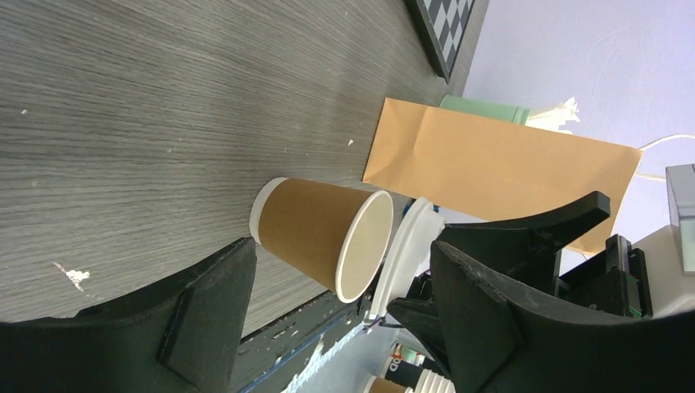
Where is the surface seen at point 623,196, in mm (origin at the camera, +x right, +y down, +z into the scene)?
(257, -3, 327)

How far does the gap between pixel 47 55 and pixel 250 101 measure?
11.7cm

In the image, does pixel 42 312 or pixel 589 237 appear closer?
pixel 42 312

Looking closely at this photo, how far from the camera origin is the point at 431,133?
41.7 centimetres

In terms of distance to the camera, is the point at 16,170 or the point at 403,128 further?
the point at 403,128

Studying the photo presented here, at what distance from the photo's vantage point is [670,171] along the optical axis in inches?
6.72

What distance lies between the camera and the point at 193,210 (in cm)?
23.0

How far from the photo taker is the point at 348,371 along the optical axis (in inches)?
25.63

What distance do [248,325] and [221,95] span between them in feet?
0.686

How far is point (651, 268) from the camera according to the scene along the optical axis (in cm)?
18.4

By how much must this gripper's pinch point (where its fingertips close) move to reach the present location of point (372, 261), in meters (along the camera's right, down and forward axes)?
(0.023, 0.034, 0.146)

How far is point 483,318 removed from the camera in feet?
0.288

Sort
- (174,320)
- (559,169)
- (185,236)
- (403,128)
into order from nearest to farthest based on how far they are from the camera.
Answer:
1. (174,320)
2. (185,236)
3. (559,169)
4. (403,128)

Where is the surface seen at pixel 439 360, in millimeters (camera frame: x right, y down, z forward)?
(57, 100, 217)

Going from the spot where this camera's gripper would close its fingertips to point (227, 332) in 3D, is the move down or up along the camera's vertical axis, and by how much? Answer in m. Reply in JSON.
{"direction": "down", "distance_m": 0.024}

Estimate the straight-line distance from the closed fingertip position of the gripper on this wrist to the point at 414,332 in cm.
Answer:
11.4

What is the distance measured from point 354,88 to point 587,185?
0.253m

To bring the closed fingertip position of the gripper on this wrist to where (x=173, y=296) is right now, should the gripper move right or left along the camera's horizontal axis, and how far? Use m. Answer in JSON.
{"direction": "left", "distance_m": 0.038}

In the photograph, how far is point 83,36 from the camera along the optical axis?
149mm

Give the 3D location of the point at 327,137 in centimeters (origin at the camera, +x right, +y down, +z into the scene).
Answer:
(-2.0, -6.0, 35.0)

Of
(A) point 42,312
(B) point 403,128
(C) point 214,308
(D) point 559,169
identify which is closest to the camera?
(C) point 214,308

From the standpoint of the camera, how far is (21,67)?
5.33 inches

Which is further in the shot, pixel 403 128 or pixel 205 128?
pixel 403 128

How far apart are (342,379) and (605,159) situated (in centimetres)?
52.5

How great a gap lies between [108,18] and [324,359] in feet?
1.579

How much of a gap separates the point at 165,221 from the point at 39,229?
6.3 centimetres

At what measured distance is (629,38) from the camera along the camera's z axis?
70.9 cm
